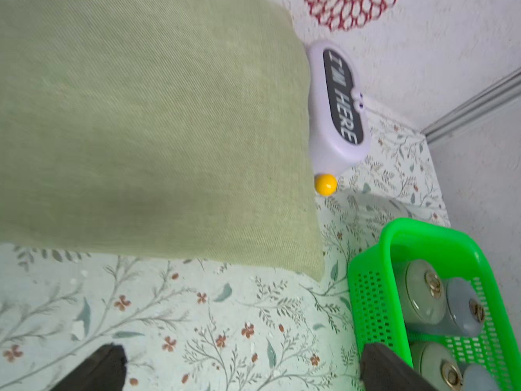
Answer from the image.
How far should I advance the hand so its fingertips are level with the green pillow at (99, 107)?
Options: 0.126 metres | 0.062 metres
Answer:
0.126 metres
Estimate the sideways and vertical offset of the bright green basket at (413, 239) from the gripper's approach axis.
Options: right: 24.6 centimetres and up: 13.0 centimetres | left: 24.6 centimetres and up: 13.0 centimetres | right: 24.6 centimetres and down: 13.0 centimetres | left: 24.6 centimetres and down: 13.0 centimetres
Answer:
right: 24.6 centimetres and down: 13.0 centimetres
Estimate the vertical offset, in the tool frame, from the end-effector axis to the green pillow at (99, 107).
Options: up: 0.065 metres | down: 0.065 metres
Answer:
up: 0.065 metres
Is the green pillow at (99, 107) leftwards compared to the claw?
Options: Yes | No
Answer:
Yes
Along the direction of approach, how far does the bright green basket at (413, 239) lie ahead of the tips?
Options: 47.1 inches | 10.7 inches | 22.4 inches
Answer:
10.7 inches
